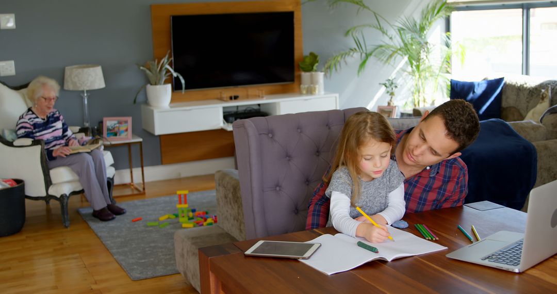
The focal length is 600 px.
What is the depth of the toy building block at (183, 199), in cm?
444.1
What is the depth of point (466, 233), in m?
1.747
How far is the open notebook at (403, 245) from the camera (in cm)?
161.4
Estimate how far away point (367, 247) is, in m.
1.616
